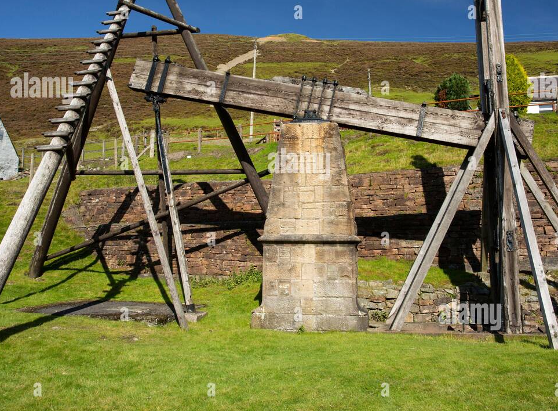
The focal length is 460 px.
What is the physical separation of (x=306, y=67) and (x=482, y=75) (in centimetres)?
5538

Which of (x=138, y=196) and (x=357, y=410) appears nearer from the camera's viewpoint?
(x=357, y=410)

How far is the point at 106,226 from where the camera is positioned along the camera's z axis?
1522 centimetres

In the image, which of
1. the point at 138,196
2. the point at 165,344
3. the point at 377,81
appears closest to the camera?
the point at 165,344

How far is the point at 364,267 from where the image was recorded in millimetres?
11270

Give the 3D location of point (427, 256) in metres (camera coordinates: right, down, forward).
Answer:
(2.58, 0.88, 7.92)

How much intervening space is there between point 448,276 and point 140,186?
23.3 feet

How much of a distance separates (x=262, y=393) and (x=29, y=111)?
2054 inches

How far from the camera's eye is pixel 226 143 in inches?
1052

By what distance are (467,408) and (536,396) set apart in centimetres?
78

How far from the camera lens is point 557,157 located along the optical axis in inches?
517

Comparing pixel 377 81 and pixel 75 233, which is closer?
pixel 75 233

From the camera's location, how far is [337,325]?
26.3ft

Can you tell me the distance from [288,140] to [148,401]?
201 inches

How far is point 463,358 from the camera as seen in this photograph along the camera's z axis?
5.96 m

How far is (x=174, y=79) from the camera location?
9.53 meters

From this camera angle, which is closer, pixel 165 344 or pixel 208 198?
pixel 165 344

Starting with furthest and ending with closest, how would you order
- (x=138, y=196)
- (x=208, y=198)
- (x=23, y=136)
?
(x=23, y=136) > (x=138, y=196) > (x=208, y=198)

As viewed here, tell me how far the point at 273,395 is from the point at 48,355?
3398 mm

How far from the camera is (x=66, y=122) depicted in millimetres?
7877

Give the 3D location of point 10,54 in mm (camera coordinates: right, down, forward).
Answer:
(-41421, -23297, 72495)

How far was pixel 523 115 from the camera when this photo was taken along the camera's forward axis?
19.6 meters

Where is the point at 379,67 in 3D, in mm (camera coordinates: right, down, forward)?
(13728, -18810, 61641)
